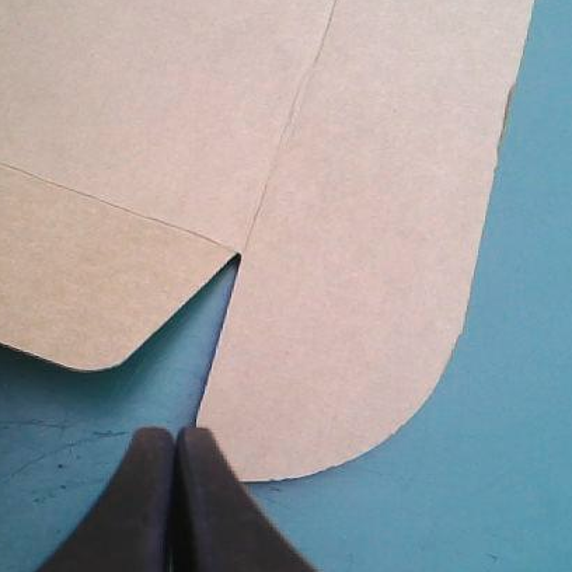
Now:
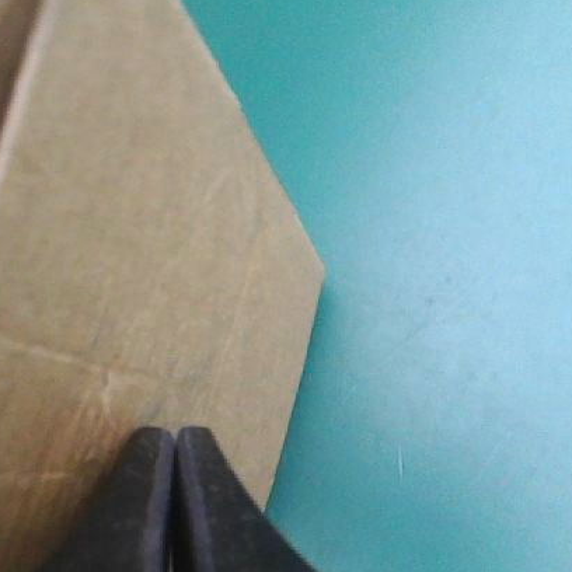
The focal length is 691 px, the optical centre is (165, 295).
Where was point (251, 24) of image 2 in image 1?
out of view
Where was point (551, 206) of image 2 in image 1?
out of view
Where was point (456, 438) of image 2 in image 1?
out of view
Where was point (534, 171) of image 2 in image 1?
out of view
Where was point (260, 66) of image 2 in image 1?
out of view
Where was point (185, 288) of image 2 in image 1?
out of view
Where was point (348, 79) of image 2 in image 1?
out of view
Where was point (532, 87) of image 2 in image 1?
out of view
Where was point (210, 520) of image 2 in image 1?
on the gripper
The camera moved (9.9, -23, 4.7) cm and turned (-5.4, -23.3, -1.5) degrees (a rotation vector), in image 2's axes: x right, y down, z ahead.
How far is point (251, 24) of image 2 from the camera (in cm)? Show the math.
Same point in image 1: out of view, so can't triangulate
Depth ≈ 28.9 cm
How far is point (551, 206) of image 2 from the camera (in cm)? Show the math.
Same point in image 1: out of view, so can't triangulate
Depth ≈ 23.8 cm
